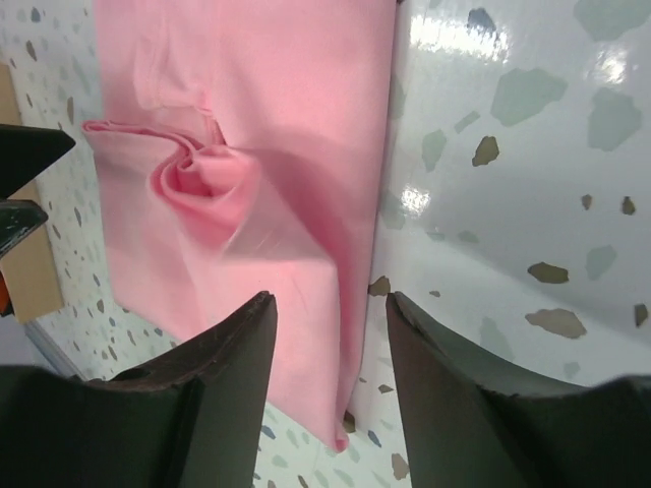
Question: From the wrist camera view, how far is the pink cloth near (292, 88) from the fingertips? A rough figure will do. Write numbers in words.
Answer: One hundred one millimetres

